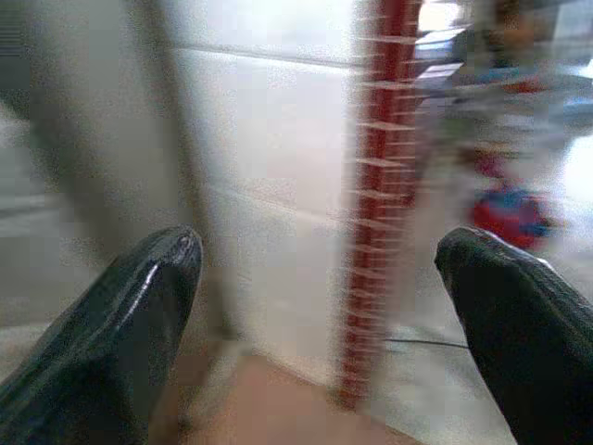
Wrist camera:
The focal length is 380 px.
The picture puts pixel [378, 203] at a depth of 51.0cm.
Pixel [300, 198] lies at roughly 59.0cm from the camera.
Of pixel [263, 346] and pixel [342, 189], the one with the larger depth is pixel [263, 346].
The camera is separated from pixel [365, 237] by 55.2cm.
